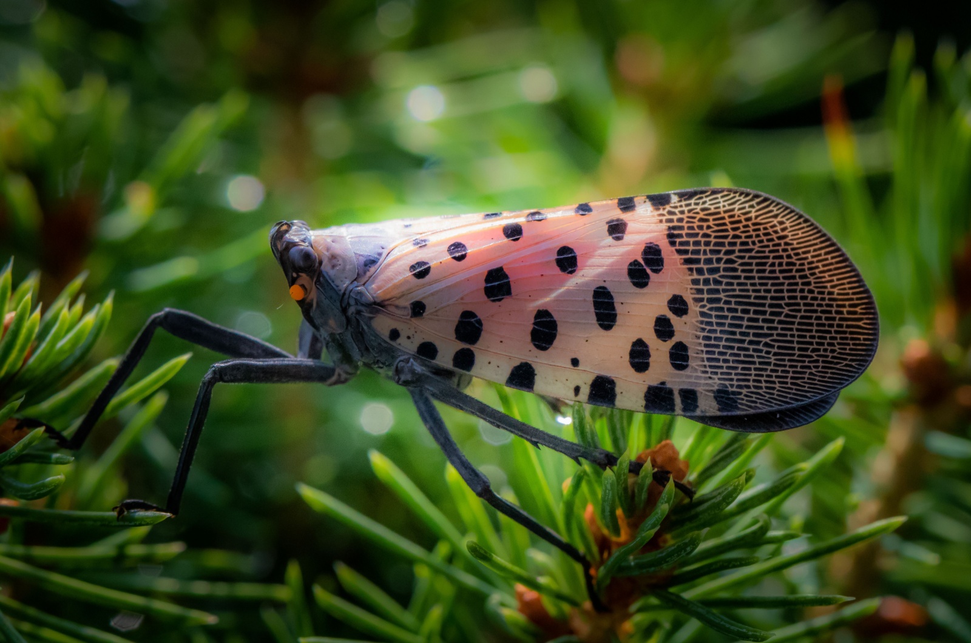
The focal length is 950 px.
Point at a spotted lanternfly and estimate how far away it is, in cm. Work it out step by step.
Position in the image: (559, 316)
Endpoints: (134, 346), (874, 305)
Span in the image = sqrt((874 - 134)^2 + (346 - 305)^2) = 741 px
True span ≈ 3.0 cm
Distance = focal length * true span / span in the image = 950 * 3.0 / 741 = 3.8 cm
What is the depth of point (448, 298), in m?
0.039
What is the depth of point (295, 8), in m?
0.053
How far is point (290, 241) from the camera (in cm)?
4.0
